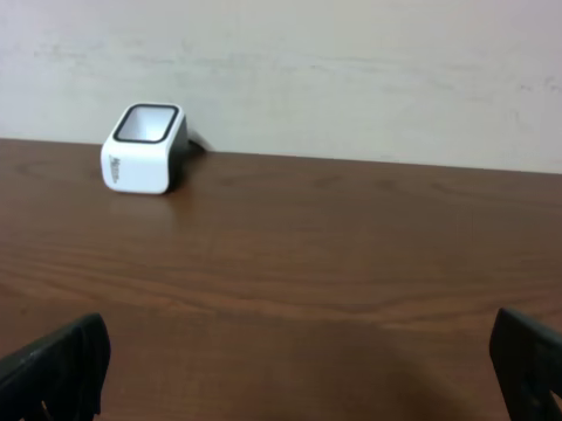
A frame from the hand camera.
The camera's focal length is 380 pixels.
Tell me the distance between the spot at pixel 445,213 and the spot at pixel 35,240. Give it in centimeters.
I'd say 46.3 cm.
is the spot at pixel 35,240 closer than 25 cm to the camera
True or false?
False.
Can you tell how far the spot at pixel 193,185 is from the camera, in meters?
About 0.513 m.
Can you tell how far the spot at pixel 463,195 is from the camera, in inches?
I'd say 19.7 in.
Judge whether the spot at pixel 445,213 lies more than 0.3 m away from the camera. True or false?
True.
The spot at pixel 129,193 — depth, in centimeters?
Looks like 49.1 cm.
